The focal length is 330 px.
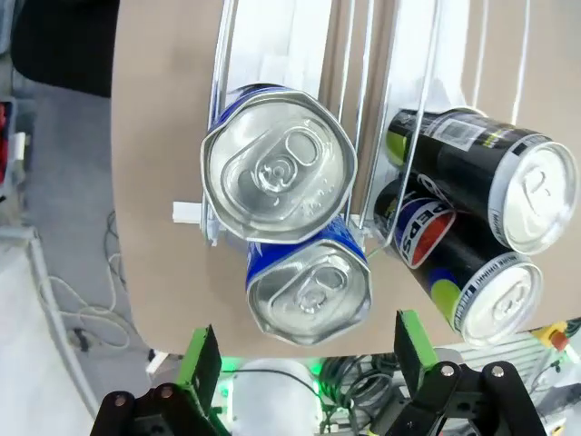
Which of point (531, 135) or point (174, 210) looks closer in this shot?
point (531, 135)

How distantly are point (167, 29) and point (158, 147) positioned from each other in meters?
0.090

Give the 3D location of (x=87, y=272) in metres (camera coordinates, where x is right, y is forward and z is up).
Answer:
(-0.891, 1.245, -0.216)

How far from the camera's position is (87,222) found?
1.162 metres

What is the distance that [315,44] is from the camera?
209mm

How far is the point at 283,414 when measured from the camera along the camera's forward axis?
1.414ft

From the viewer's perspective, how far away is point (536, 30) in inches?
8.42

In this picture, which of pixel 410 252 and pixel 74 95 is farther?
pixel 74 95

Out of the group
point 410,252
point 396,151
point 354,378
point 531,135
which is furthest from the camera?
point 354,378

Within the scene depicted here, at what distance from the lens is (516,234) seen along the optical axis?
0.409 feet

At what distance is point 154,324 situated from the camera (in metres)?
0.305

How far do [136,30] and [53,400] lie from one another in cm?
186.2

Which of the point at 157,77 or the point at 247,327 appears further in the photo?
the point at 247,327

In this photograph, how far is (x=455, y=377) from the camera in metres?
0.092

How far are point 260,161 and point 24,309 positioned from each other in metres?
1.613

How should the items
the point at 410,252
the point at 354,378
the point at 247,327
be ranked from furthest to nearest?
the point at 354,378
the point at 247,327
the point at 410,252

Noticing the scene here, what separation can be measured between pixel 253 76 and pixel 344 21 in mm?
78

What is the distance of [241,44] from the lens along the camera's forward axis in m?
0.204

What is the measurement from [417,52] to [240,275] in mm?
237

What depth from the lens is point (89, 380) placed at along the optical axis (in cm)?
151.3

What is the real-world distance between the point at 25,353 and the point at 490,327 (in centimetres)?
170.2

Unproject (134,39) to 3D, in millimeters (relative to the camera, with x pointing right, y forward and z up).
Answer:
(-115, 197, 135)

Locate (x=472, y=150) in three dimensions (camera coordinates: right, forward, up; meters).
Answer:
(0.086, 0.137, 0.035)
